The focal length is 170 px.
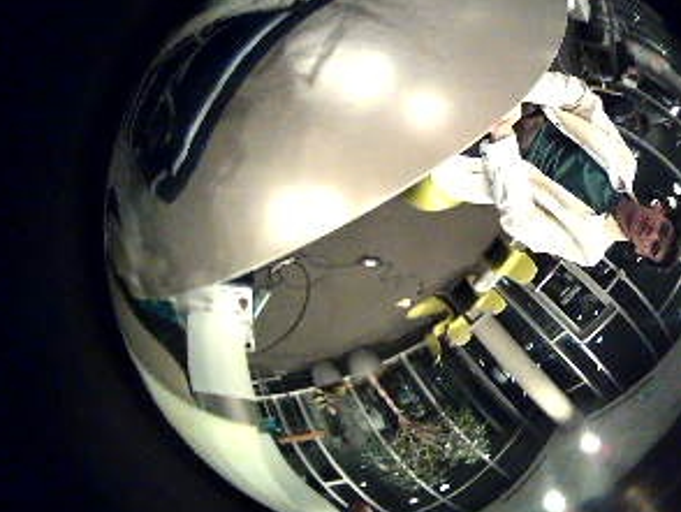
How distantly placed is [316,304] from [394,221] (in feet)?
3.19

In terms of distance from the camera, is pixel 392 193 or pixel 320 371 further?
pixel 320 371

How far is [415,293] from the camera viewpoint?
2025 mm

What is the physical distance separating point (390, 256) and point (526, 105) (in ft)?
4.26

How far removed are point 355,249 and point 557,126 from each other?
1.24 meters

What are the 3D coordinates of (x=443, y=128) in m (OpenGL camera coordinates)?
(0.067, 0.094, -0.089)

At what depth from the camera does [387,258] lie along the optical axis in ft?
4.58

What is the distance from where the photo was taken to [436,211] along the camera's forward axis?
1170mm

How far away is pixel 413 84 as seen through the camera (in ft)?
0.22

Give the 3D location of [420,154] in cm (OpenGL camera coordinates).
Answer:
(5.3, 7.4, -10.3)

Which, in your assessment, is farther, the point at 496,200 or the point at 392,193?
the point at 496,200

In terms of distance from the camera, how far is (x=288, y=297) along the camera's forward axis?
142.3cm

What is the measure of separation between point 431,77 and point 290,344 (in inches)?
90.92

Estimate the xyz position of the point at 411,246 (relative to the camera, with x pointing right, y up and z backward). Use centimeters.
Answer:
(57.8, 6.9, -137.9)

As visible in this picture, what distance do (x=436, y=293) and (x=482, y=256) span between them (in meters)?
0.95

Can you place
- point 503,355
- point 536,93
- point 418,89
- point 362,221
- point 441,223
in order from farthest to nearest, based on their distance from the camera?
point 503,355
point 441,223
point 362,221
point 536,93
point 418,89

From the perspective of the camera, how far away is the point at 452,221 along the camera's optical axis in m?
1.29

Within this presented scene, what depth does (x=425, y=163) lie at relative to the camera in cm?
10.9

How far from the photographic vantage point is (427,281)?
192.0 cm

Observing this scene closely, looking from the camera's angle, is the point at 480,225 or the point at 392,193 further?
the point at 480,225

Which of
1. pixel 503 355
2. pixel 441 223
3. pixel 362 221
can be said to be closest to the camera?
pixel 362 221

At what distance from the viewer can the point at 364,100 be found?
0.245ft

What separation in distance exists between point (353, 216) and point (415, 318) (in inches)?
119.47
